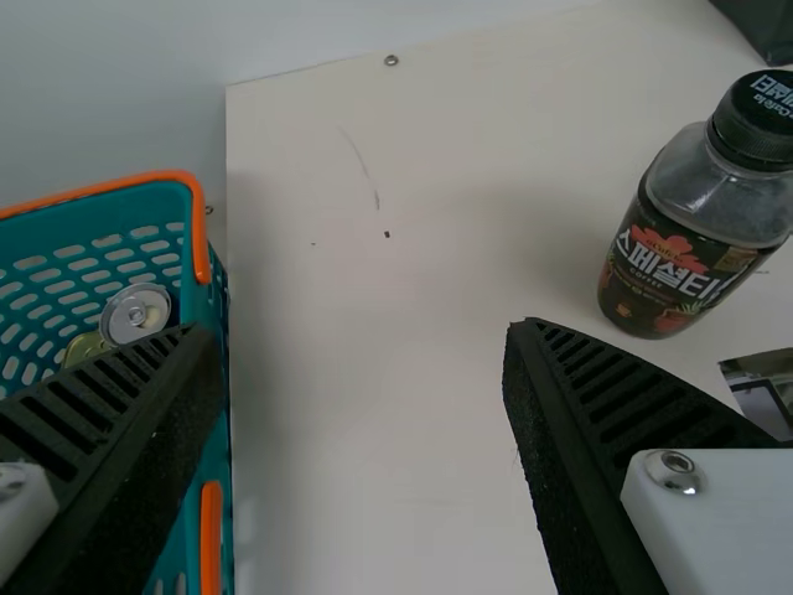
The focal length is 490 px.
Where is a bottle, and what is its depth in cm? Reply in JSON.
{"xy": [709, 213], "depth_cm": 21.0}
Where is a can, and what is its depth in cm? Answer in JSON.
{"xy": [136, 312], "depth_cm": 35.7}
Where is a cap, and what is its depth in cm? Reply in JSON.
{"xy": [750, 127], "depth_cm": 18.3}
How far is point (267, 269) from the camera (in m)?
0.378
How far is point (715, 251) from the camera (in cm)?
21.7
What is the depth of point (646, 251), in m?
0.244
